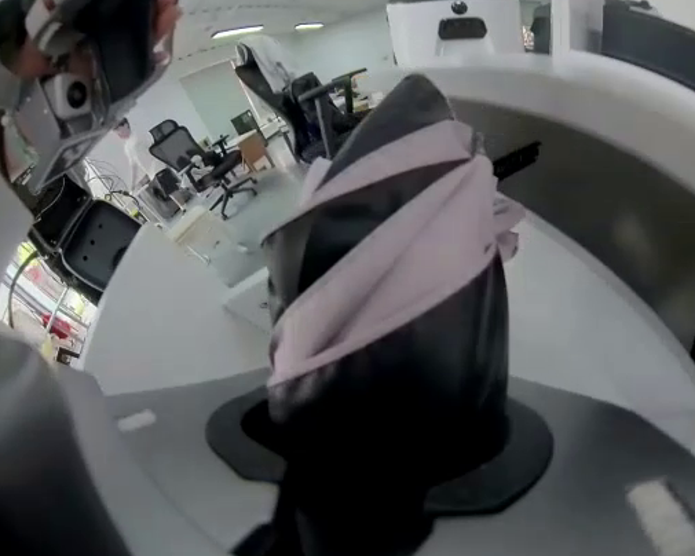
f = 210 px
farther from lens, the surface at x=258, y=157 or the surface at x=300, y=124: The surface at x=258, y=157.
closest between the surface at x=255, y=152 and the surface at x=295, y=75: The surface at x=295, y=75.
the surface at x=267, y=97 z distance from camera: 0.9 meters.
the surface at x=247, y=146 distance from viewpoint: 2.4 meters.
